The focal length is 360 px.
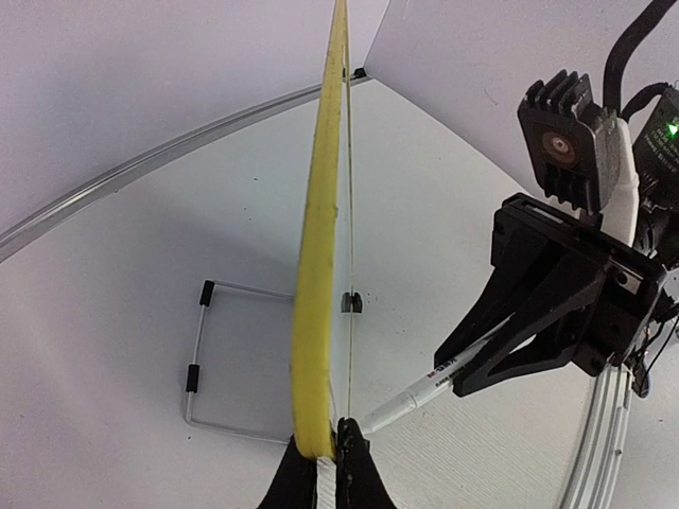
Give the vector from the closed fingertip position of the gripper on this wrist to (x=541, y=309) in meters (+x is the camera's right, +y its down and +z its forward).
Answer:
(0.091, -0.025, 0.044)

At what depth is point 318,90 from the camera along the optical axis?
0.70 metres

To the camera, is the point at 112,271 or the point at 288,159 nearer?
the point at 112,271

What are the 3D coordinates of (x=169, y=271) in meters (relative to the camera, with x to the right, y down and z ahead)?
(-0.177, 0.026, 0.370)

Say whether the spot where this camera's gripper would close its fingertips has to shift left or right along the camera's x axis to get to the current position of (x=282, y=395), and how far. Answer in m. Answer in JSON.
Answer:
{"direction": "left", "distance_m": 0.047}

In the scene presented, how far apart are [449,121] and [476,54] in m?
0.18

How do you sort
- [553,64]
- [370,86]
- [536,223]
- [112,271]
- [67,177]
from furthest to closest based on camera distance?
[370,86] → [553,64] → [67,177] → [112,271] → [536,223]

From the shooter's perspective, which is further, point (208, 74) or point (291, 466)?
point (208, 74)

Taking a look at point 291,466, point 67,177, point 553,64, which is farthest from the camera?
point 553,64

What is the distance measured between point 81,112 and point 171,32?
0.15m

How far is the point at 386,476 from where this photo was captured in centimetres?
30.7

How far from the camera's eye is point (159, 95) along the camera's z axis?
0.43m

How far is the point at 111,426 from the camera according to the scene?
26.0 cm

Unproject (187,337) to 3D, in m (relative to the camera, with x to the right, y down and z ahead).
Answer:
(-0.143, 0.090, 0.334)

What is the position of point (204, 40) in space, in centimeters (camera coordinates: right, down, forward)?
(-17.7, -29.0, 42.8)

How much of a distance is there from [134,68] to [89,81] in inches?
2.46

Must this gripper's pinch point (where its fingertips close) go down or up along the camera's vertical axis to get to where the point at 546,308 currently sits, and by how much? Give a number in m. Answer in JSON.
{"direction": "up", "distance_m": 0.026}

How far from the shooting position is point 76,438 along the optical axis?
9.48 inches

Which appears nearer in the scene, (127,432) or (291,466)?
(291,466)

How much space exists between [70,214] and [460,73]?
2.543 ft

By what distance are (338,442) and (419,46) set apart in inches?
33.12

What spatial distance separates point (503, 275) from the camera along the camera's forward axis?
0.528 ft

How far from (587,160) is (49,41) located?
1.486 ft

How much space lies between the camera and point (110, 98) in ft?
1.22

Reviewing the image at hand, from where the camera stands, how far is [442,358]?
0.15 m

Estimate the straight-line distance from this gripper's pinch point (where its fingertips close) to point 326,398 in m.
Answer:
0.05

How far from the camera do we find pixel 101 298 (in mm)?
326
